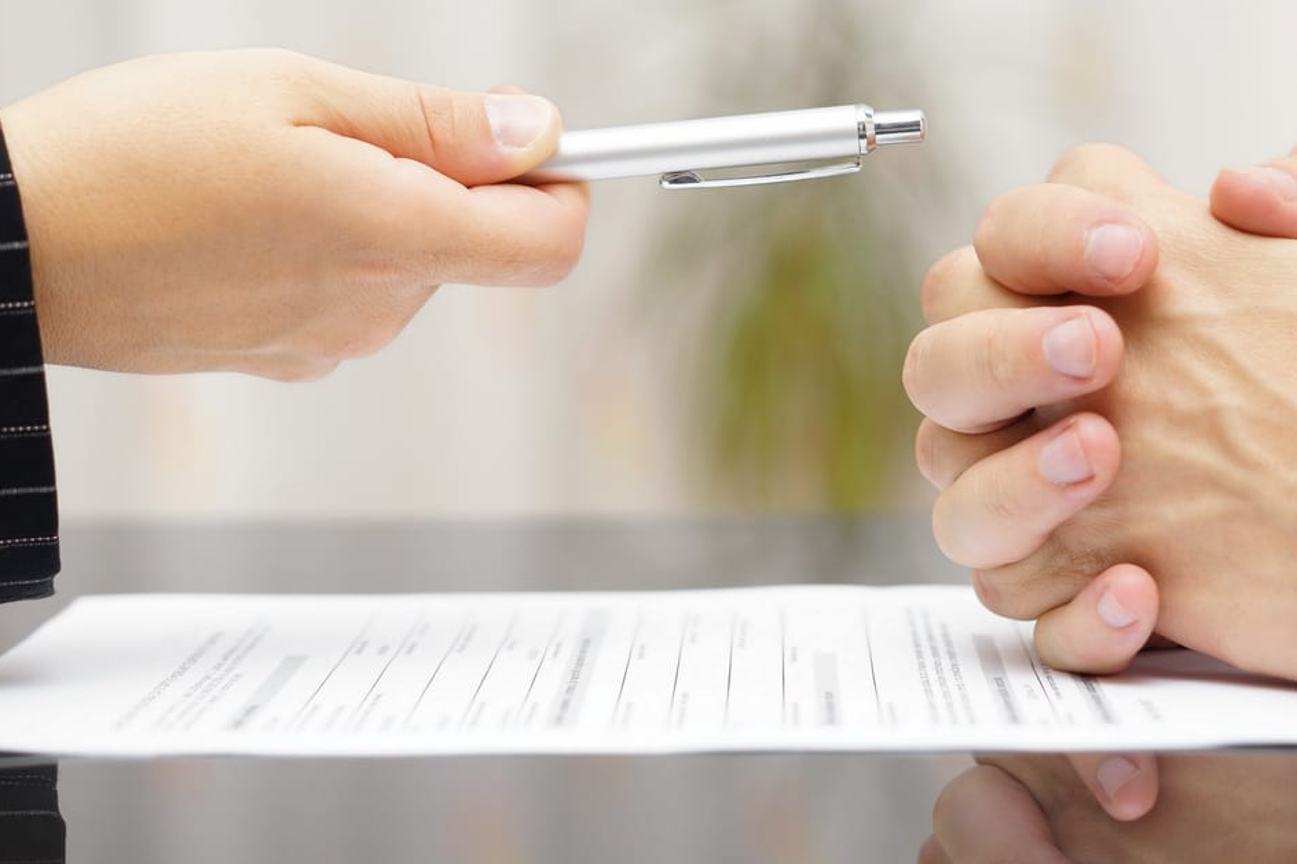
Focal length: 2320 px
Physically, the pen clip is about 0.048 m in length.
The estimated depth of the silver pen from the camera is 0.551 m.
